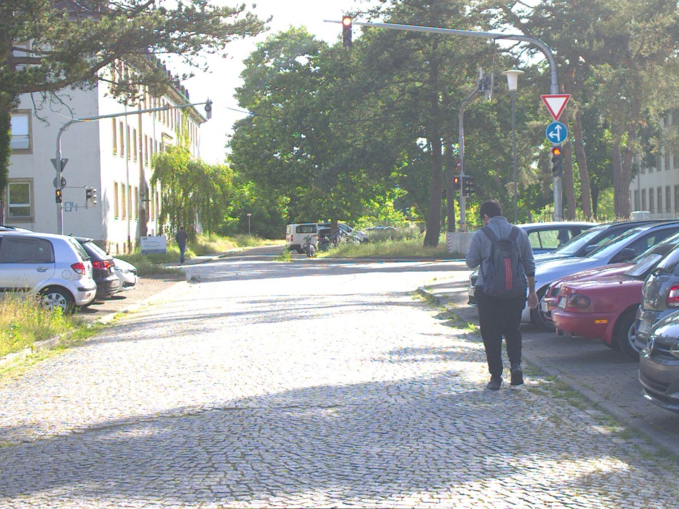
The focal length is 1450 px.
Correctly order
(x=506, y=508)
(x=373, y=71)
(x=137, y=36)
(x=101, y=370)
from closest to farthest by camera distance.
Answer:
(x=506, y=508)
(x=101, y=370)
(x=137, y=36)
(x=373, y=71)

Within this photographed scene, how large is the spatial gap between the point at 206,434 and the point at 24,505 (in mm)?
2629

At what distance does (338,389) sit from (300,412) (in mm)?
1612

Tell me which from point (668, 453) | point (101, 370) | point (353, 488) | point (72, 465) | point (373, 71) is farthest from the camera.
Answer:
point (373, 71)

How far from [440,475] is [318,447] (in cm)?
124

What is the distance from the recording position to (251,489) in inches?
325

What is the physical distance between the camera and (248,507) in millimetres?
7783

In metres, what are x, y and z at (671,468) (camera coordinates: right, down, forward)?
(2.15, 1.38, 9.47)

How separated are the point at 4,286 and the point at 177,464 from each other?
632 inches

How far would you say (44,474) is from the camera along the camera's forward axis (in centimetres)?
897

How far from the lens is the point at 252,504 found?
25.5 ft

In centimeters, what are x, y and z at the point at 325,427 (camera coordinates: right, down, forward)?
(-11, 127, 1075)

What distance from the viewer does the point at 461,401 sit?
1261cm

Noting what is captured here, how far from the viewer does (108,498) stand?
26.6ft

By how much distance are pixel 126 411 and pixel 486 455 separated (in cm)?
384

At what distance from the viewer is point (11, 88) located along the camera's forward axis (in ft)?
133

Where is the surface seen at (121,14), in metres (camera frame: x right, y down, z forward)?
(-6.99, -7.65, 46.46)

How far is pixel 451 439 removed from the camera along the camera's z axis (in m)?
10.4

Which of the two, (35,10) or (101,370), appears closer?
(101,370)

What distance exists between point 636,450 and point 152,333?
12382 millimetres

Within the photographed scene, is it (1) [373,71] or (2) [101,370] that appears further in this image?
(1) [373,71]

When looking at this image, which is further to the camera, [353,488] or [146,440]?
[146,440]

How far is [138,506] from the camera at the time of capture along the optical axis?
25.5 feet
